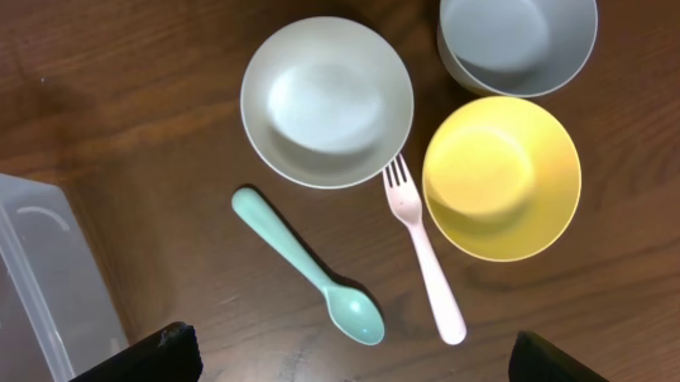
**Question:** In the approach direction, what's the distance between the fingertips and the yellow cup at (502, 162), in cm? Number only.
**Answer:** 25.2

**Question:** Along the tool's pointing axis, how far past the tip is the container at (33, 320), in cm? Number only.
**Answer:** 9.2

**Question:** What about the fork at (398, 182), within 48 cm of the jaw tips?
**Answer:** yep

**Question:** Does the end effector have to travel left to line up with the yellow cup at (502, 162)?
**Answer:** nope

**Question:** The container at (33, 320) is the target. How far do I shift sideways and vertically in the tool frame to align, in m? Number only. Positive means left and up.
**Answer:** 0.162, -0.066

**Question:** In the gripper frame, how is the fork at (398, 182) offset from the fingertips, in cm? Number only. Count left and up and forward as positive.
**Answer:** -3.8, -4.6, 23.9

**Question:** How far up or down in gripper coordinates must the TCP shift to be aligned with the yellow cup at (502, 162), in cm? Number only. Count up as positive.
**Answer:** -3.2

